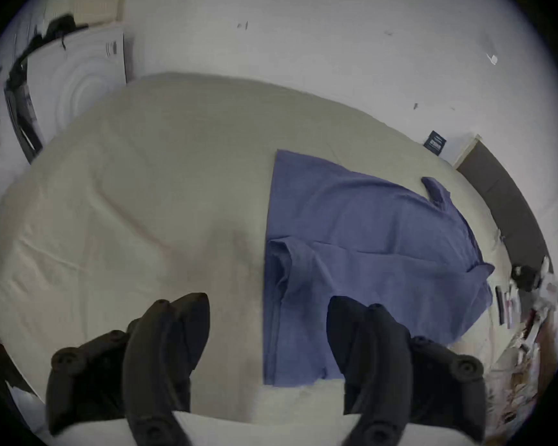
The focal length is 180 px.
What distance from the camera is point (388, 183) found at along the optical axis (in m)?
0.362

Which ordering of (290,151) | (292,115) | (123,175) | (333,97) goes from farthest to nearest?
(333,97) → (292,115) → (290,151) → (123,175)

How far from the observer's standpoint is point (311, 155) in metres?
0.360

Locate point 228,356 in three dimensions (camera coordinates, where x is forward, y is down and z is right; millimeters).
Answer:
(147, 135, -49)

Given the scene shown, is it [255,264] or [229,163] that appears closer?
[255,264]

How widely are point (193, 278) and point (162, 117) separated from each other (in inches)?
15.76

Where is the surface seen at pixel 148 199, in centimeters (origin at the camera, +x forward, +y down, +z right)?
(21.3, -3.3, -18.4)

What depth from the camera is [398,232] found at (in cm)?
29.6

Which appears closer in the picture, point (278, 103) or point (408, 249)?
point (408, 249)

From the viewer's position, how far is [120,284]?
0.486 ft

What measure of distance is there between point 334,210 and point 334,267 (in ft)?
0.327

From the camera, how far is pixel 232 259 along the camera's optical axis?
204 millimetres

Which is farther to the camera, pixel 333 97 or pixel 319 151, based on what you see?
pixel 333 97

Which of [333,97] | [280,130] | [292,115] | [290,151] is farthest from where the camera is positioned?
[333,97]

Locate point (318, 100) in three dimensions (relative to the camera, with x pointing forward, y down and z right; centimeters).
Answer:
(68.7, -54.4, 18.4)

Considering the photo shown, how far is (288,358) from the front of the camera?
0.519 feet

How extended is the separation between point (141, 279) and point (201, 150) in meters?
0.237

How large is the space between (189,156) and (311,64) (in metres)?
0.799

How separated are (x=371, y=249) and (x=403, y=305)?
0.105 m

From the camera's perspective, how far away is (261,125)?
391 millimetres

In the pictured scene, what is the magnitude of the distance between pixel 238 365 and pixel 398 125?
124.0 centimetres

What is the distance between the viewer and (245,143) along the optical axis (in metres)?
0.333

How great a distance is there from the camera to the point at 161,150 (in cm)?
27.1
